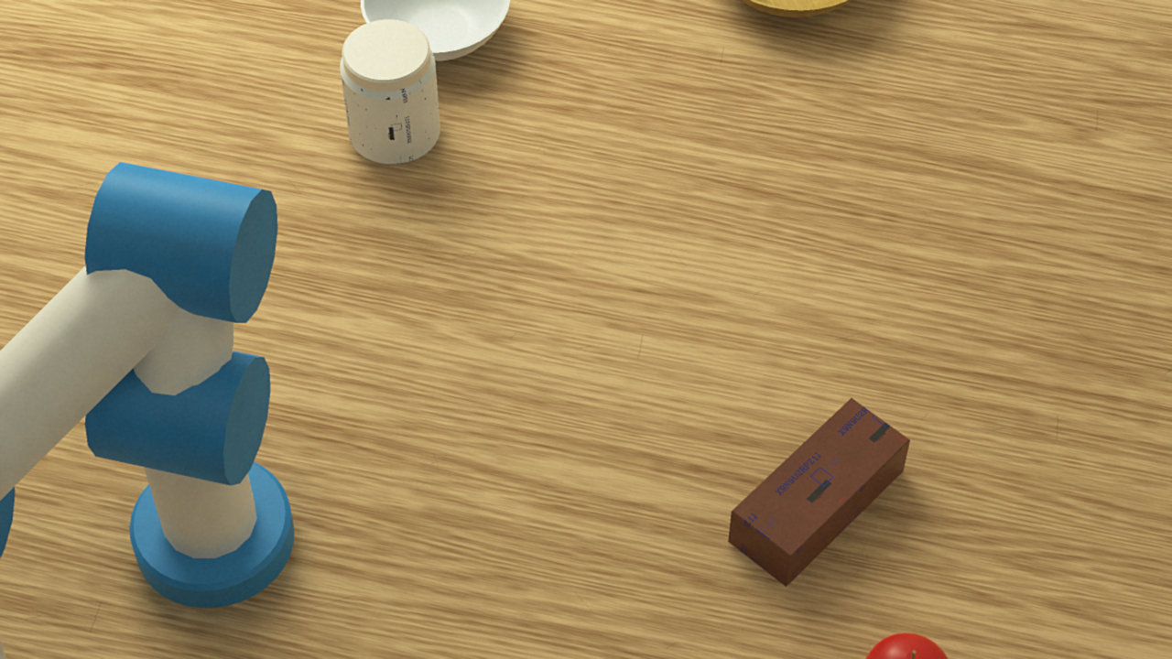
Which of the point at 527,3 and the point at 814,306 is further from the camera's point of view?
the point at 527,3

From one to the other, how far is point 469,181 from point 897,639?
61.5cm

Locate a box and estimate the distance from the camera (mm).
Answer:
(818,491), 1686 mm

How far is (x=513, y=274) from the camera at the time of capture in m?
1.88

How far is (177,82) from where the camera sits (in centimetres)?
201.9

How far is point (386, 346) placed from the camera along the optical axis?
183.1 centimetres

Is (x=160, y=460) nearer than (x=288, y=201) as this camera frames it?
Yes

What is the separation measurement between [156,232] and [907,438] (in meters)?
0.64

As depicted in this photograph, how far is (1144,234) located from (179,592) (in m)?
0.91

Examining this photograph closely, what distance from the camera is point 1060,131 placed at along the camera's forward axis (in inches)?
78.11

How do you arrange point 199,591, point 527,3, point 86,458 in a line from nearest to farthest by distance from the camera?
point 199,591
point 86,458
point 527,3

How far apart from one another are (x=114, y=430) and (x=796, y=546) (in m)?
0.53

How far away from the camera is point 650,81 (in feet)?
6.63

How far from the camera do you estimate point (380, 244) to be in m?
1.90

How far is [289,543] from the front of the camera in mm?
1693

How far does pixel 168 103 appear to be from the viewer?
2003mm

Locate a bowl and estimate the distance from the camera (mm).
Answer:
(443, 21), 2064 mm

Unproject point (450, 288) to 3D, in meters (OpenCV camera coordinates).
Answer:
(-0.121, -0.036, 1.870)

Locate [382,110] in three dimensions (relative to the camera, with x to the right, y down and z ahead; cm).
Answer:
(-18.3, -19.7, 189.2)
